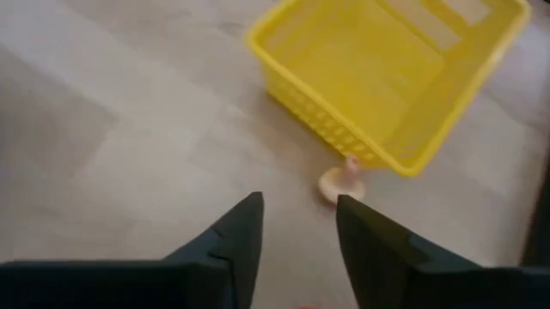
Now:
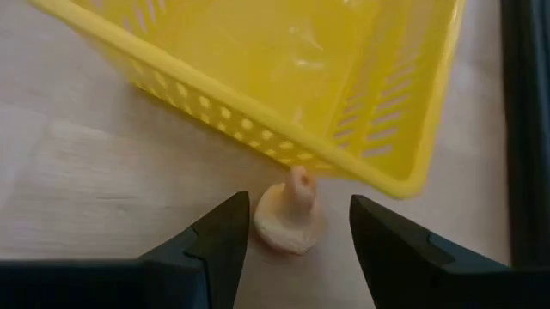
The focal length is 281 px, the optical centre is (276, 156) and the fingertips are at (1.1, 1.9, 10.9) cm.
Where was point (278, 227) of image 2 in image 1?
[334, 189]
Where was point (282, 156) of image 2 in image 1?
[344, 149]
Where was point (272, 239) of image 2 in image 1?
[329, 196]
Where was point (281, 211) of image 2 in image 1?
[338, 180]
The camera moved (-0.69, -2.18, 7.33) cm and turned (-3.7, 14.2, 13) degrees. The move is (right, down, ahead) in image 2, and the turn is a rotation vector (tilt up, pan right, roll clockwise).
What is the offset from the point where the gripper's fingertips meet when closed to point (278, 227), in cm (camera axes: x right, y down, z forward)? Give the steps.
Same point in image 1: (334, 189)
Lens distortion: small
Corrected for the turn = (334, 189) rotated by (3.7, -14.2, -13) degrees = (268, 165)
Disparity in y = 165 − 227 = -62 px
Pixels from centre = 165 − 156 = 9 px
Depth = (focal length × move down − pixels from centre × move ahead) / disparity = (281 × (-2.18) − 9 × 7.33) / (-62) = (-612.58 − 65.97) / (-62) = -678.55 / (-62) = 10.9 cm
Right of the camera = (x − centre x) × depth / focal length = (278 − 276) × 10.9 / 281 = 0.1 cm
Down from the camera = (y − centre y) × depth / focal length = (227 − 156) × 10.9 / 281 = 2.8 cm
From the fingertips = (right, down, depth) − fingertips = (0.1, 2.8, 10.9) − (1.1, 1.9, 10.9) = (-1.0, 0.9, 0.0) cm
Between the fingers? yes
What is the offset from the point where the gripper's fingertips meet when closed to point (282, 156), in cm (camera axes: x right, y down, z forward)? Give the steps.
Same point in image 1: (344, 149)
Lens distortion: small
Corrected for the turn = (344, 149) rotated by (3.7, -14.2, -13) degrees = (269, 124)
Disparity in y = 124 − 156 = -32 px
Pixels from centre = 124 − 156 = -32 px
Depth = (focal length × move down − pixels from centre × move ahead) / disparity = (281 × (-2.18) − (-32) × 7.33) / (-32) = (-612.58 − (-234.56)) / (-32) = -378.02 / (-32) = 11.8 cm
Right of the camera = (x − centre x) × depth / focal length = (282 − 276) × 11.8 / 281 = 0.3 cm
Down from the camera = (y − centre y) × depth / focal length = (156 − 156) × 11.8 / 281 = 0.0 cm
From the fingertips = (right, down, depth) − fingertips = (0.3, 0.0, 11.8) − (1.1, 1.9, 10.9) = (-0.8, -1.9, 0.9) cm
Between the fingers? maybe
